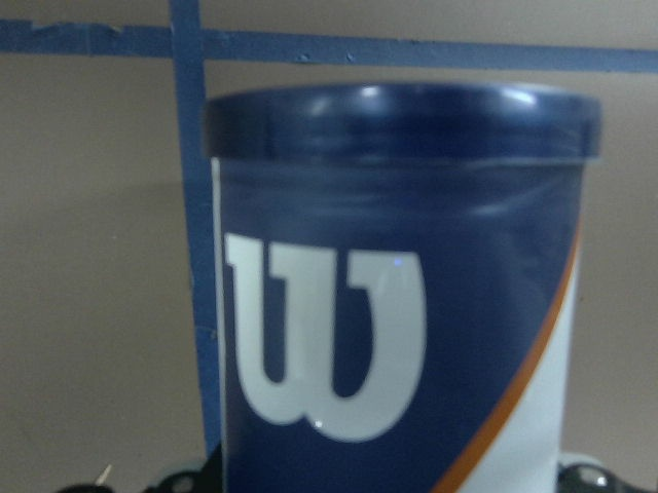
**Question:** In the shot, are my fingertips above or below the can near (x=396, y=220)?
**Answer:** below

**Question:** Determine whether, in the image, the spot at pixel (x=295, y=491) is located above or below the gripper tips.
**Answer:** below

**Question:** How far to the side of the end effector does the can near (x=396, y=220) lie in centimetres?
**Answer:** right: 1.3 centimeters

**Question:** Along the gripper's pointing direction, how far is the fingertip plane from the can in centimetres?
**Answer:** 2.6 centimeters

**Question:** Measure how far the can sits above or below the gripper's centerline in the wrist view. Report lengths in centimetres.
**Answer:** up: 6.5 centimeters

